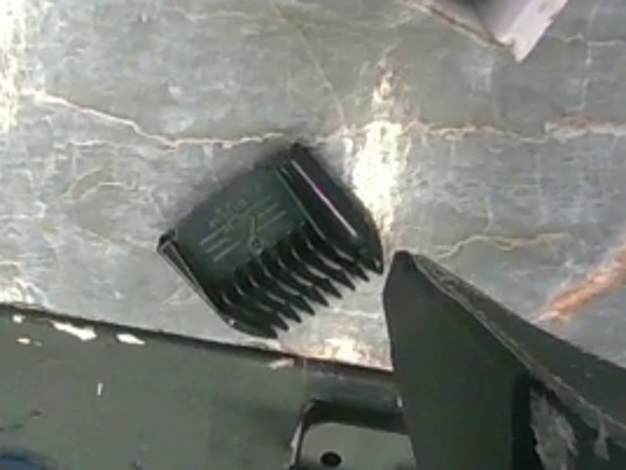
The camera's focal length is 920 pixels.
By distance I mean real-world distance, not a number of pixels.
Prompt: What's the length of the vector from point <559, 157> to point <442, 190>? Answer in a sentence.
Response: It comes to 30 millimetres.

Prompt: Between point <174, 199> and point <566, 38>, what's the distance? Answer in a sentence.
Response: I'd say 110 millimetres.

Prompt: Give me the depth of point <559, 157>. Answer in a sentence.
Response: It's about 246 millimetres away.

